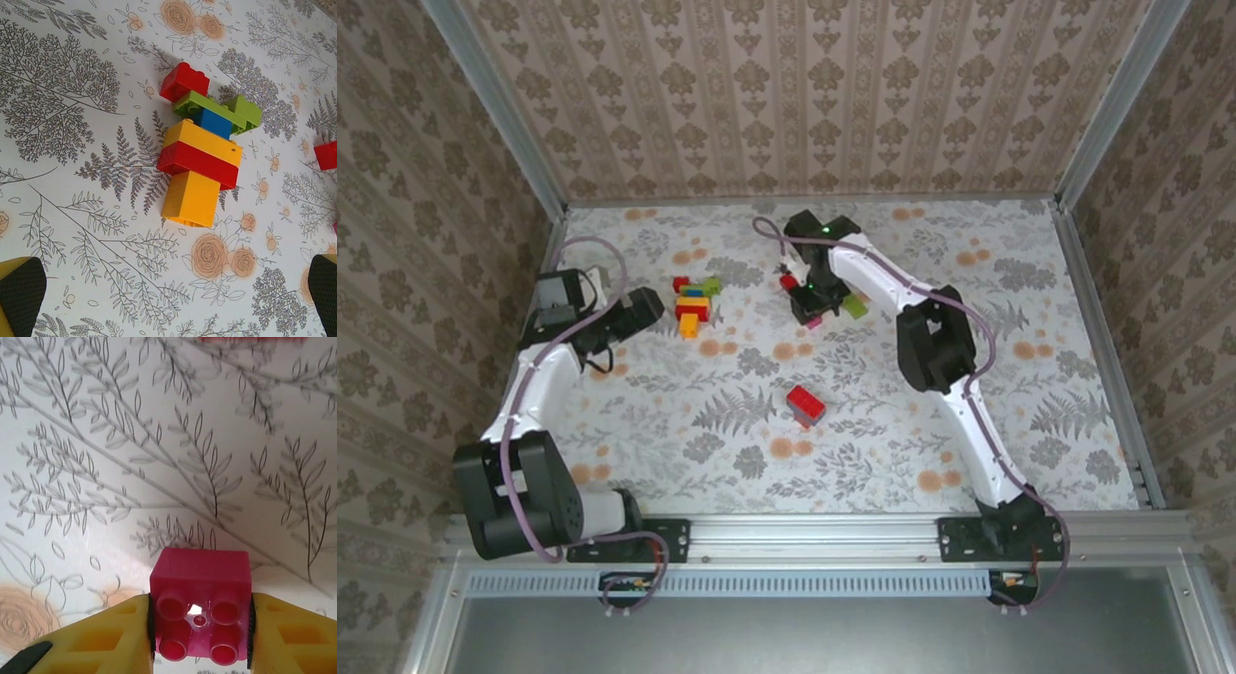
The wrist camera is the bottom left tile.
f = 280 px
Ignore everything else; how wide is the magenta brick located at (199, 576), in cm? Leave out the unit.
3.0
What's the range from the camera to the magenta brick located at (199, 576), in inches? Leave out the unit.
3.3
